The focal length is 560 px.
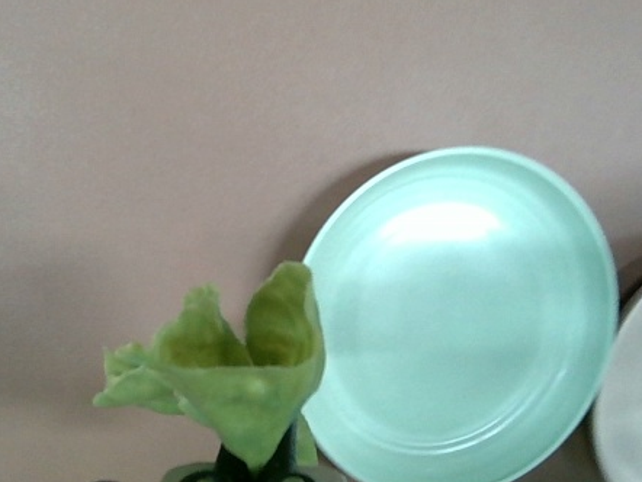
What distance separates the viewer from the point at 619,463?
0.372 metres

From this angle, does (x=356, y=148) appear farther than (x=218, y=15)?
Yes

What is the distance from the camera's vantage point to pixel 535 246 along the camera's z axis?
32.9cm

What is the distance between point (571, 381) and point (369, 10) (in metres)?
0.243

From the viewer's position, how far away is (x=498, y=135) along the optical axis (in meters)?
0.325

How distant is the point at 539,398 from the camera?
34.1 centimetres

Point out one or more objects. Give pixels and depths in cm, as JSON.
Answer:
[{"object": "lettuce", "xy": [225, 378], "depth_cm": 12.2}]

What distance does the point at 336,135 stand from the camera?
0.300 metres

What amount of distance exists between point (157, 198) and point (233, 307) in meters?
0.069

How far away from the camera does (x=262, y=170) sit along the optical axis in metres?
0.292

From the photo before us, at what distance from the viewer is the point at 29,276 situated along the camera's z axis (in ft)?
0.879

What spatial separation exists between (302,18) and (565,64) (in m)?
0.157

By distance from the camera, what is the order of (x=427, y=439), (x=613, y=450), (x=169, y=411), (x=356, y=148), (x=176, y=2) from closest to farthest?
(x=169, y=411)
(x=176, y=2)
(x=356, y=148)
(x=427, y=439)
(x=613, y=450)

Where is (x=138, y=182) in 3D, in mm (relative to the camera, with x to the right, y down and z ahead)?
(-91, -29, 276)

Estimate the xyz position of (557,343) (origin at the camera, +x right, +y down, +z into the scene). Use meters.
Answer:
(0.141, 0.061, 0.341)

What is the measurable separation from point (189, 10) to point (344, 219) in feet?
0.419

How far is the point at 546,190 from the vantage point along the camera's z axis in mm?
313

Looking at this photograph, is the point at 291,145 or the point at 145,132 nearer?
the point at 145,132
